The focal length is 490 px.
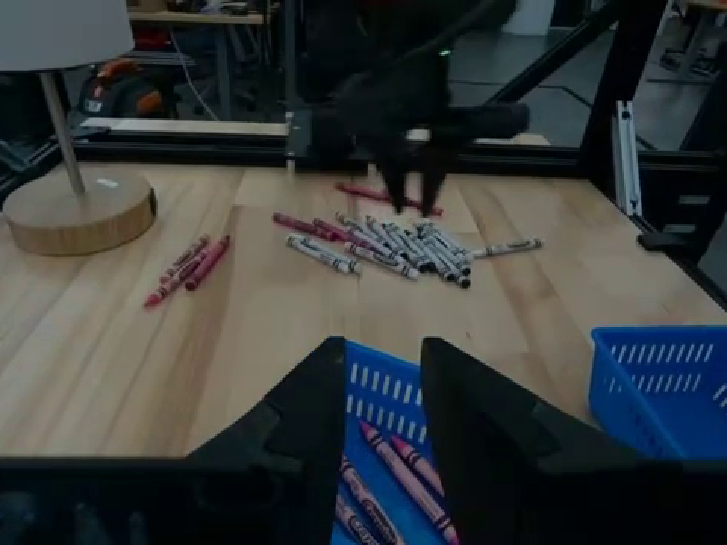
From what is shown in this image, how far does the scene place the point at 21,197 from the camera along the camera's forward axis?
479 mm

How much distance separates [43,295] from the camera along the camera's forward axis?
40.6 centimetres

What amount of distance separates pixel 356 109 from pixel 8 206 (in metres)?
0.364

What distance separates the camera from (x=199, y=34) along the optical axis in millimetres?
3001

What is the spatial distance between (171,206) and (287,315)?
23.9cm

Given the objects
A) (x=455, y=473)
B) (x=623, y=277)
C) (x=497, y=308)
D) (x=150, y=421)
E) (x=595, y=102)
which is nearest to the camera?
(x=455, y=473)

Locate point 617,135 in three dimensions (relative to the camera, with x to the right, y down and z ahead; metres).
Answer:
(0.323, -0.175, 0.636)

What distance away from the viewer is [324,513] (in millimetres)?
70

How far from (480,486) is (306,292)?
0.365 metres

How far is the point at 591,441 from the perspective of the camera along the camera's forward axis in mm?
63

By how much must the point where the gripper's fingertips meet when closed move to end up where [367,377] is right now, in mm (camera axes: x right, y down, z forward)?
(-4, 44, 189)

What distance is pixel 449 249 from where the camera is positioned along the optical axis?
0.497 m

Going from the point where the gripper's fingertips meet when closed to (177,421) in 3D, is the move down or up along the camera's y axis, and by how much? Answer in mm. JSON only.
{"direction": "down", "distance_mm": 76}

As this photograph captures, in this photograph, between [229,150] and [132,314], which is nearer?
[132,314]

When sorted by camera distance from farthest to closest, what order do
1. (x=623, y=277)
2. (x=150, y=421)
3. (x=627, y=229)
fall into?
(x=627, y=229) > (x=623, y=277) > (x=150, y=421)

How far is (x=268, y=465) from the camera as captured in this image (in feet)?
0.180

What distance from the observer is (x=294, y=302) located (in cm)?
42.1

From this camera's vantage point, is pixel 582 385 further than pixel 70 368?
Yes

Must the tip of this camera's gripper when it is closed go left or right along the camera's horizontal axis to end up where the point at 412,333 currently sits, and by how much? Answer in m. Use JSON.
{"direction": "right", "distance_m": 0.033}

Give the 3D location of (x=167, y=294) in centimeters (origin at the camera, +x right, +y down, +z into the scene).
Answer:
(-16.9, 1.9, 41.7)

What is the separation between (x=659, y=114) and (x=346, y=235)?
389.9cm

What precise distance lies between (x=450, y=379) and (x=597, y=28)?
0.658 m

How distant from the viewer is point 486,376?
85 millimetres

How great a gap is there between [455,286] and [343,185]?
231 millimetres

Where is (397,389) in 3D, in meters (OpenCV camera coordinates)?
(0.020, 0.070, 0.293)

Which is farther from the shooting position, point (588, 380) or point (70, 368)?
point (588, 380)

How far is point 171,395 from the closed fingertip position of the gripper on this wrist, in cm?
26.5
